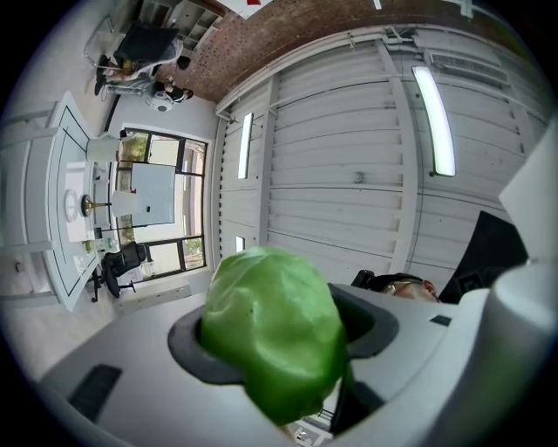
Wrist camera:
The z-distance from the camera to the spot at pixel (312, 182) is 1718 millimeters.
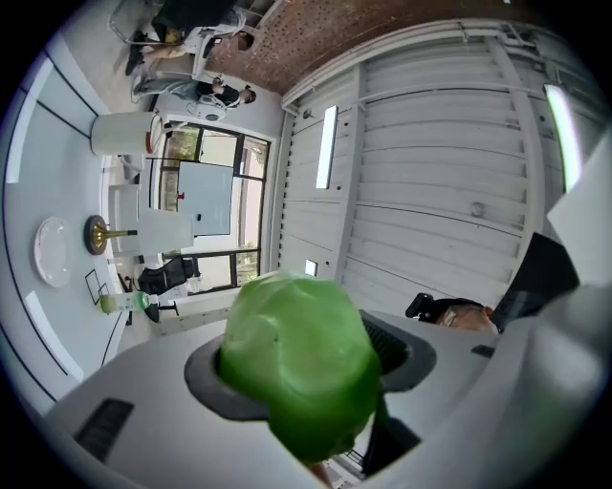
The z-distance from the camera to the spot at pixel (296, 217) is 2824 millimeters.
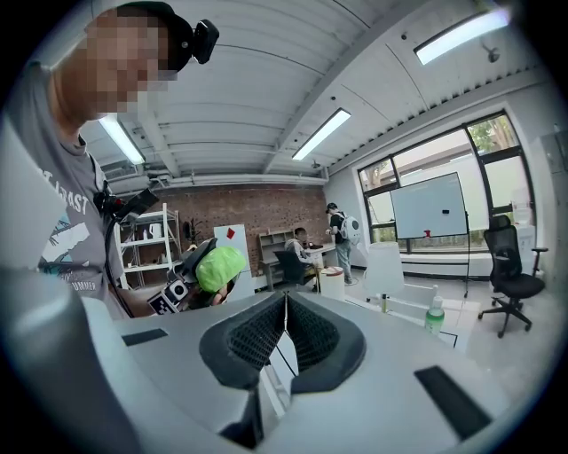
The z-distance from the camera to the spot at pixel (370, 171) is 2869 millimeters.
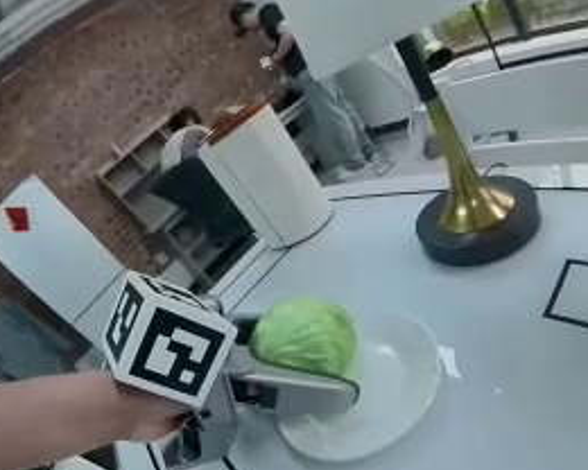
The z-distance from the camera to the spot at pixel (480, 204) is 325 millimeters.
